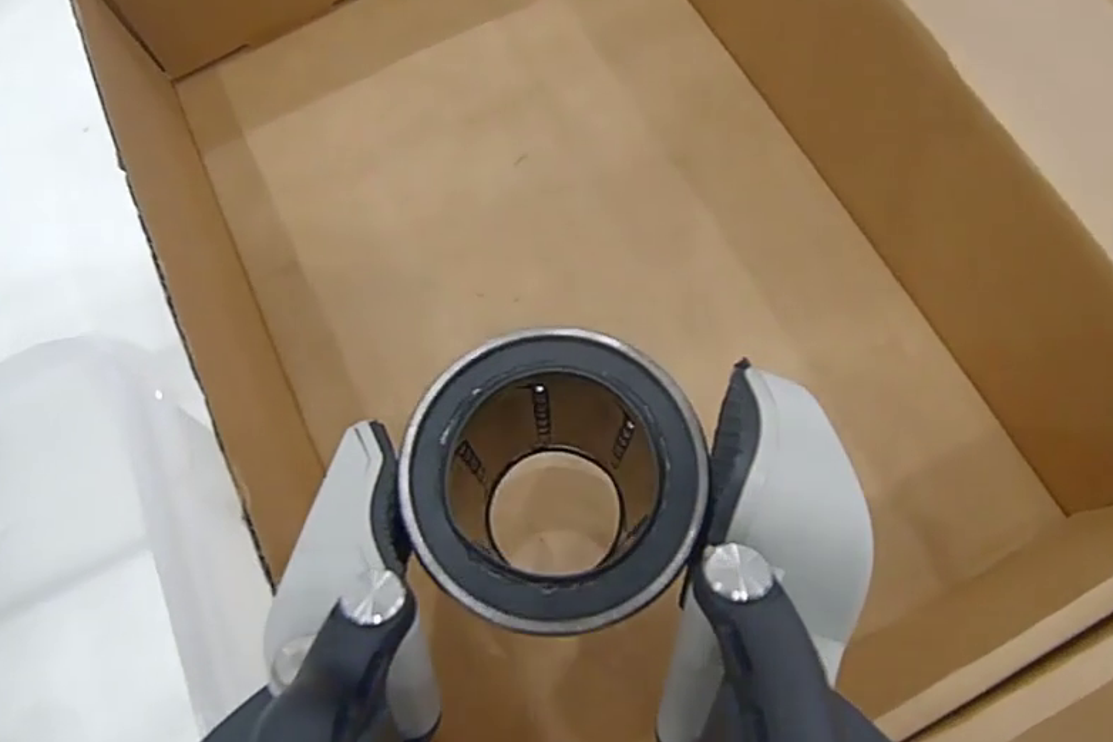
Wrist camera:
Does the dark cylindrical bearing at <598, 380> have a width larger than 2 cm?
yep

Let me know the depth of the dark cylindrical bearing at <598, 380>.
About 11.8 cm.

